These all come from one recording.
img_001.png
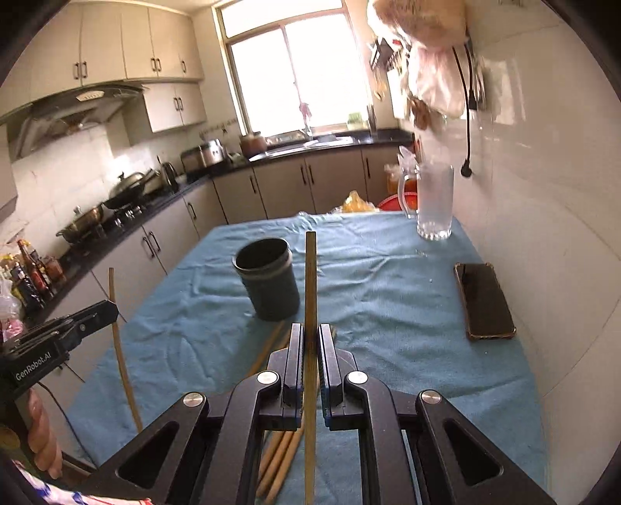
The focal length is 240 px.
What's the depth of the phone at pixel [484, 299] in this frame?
11.0 in.
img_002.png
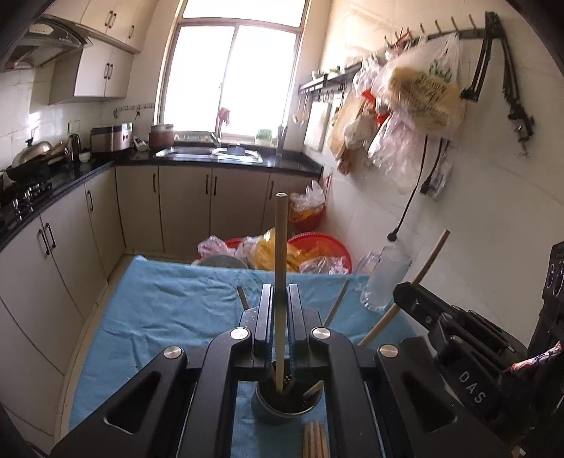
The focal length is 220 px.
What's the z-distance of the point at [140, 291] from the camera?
15.4 in.
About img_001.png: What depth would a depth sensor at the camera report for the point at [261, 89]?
65.4 in.
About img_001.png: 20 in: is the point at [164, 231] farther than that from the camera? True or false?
True.
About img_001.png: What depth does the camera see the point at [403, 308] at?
12.6 in.
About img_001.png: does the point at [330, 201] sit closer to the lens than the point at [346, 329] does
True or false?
False.
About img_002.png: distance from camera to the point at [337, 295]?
20.3 in.
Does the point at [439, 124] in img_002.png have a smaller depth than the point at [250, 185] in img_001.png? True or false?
True.
